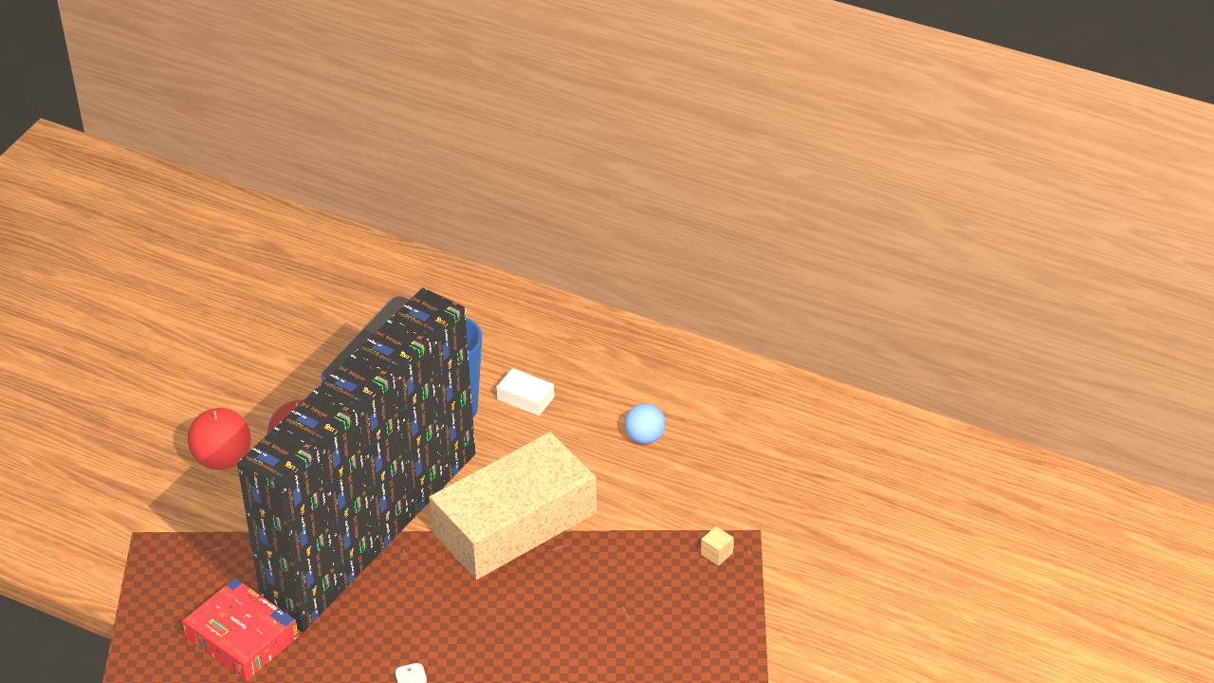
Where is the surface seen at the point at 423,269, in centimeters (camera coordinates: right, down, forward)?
(-20.8, -8.1, 277.5)

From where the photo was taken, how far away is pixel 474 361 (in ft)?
8.329

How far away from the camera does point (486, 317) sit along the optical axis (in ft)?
8.912

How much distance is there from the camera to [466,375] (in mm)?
2476

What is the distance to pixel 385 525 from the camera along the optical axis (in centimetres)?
245.2

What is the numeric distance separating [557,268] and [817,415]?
41.5 cm

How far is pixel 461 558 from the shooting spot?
8.025 feet

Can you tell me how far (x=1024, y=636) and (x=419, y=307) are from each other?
672 mm

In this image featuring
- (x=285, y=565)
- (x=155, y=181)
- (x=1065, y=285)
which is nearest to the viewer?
(x=285, y=565)

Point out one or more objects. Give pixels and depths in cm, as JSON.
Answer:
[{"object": "ball", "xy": [645, 423], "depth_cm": 254.2}]

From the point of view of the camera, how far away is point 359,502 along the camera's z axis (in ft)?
7.836

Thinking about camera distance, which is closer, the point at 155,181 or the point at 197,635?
the point at 197,635

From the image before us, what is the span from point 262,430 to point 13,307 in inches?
14.02

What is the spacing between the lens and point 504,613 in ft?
7.898

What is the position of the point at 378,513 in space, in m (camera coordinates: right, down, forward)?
(-0.226, 0.171, 2.431)

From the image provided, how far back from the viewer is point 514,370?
2622mm

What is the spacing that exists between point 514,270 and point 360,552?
22.26 inches

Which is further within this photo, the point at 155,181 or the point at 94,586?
the point at 155,181
